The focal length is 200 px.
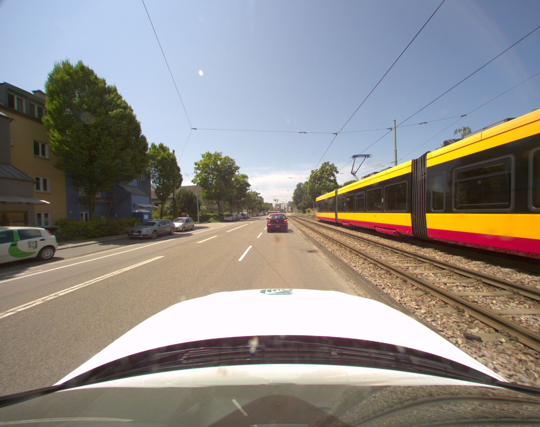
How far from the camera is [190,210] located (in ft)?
123

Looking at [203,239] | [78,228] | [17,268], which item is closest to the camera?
[17,268]

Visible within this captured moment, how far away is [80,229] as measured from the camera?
46.7ft

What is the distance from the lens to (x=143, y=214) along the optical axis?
20.7m

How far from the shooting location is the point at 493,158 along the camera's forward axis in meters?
4.91

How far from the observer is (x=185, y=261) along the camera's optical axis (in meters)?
6.63

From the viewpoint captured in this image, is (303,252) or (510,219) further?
(303,252)

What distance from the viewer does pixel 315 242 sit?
370 inches

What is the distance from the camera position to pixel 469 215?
18.1 feet

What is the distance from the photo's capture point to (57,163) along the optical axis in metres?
16.8

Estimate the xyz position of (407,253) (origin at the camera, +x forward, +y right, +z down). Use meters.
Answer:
(6.70, 4.43, 1.33)

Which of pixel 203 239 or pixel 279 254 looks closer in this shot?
pixel 279 254

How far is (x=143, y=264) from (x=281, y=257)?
172 inches

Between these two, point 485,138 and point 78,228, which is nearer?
point 485,138

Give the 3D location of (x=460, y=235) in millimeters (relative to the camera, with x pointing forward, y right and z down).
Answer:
(5818, 5384, 650)

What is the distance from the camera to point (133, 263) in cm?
645

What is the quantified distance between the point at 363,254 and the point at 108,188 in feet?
68.5

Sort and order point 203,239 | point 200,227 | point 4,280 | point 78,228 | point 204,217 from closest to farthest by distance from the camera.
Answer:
point 4,280 < point 203,239 < point 78,228 < point 200,227 < point 204,217

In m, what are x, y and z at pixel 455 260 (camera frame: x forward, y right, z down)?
(5.79, 5.20, 1.36)

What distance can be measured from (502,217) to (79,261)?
13.6 m

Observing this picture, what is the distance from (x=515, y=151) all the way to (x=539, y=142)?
0.41 meters

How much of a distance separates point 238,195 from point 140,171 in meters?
36.7

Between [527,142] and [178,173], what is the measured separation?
31.8 m
